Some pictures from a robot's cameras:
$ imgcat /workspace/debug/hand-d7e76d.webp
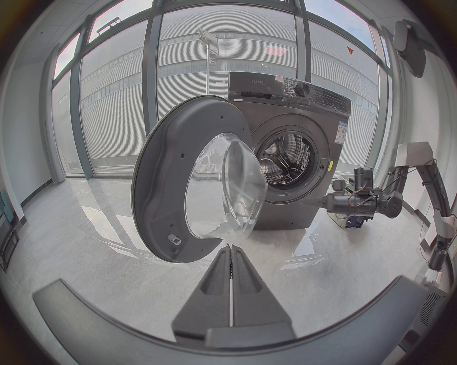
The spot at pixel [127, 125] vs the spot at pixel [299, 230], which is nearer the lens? the spot at pixel [299, 230]
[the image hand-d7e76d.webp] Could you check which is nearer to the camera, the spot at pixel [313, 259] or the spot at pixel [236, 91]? the spot at pixel [236, 91]
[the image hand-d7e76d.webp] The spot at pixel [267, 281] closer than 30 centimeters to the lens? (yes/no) no
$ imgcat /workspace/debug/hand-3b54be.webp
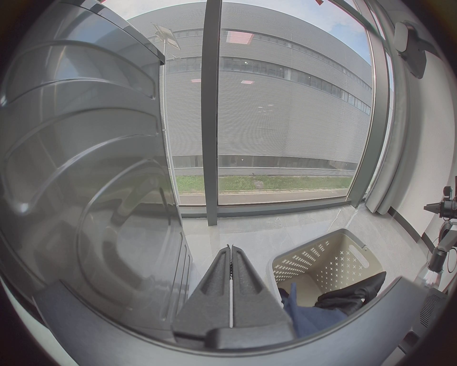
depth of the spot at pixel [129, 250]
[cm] 14.9 centimeters
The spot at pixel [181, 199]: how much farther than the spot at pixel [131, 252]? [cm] 72.0 centimeters
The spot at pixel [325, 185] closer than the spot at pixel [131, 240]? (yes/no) no
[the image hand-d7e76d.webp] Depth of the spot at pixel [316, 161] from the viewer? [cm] 51.1 centimeters
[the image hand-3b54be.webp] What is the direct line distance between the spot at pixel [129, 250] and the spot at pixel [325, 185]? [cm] 133.8 centimeters
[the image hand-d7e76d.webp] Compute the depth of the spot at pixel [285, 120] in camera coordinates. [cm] 44.6 centimeters
